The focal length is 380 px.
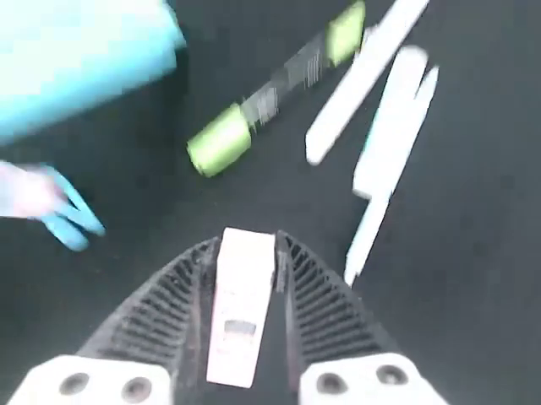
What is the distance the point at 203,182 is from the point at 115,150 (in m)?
0.054

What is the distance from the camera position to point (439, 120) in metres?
0.258

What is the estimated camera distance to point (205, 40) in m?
0.228

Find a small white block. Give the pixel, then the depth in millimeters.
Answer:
(238, 304), 124 millimeters

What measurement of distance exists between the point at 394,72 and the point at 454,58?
45 millimetres

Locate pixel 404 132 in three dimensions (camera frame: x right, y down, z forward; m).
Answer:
(0.084, -0.047, 0.252)

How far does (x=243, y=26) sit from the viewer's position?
0.230m

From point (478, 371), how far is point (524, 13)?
10.04 inches

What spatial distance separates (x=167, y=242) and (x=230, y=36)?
5.16 inches

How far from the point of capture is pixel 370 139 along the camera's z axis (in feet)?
0.820

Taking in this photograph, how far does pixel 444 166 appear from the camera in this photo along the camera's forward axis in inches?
10.34

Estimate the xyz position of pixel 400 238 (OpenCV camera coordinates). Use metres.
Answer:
(0.085, 0.025, 0.263)

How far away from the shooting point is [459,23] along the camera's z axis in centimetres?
25.1

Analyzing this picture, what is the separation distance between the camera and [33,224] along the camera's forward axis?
0.222m

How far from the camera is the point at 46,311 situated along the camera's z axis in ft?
0.744
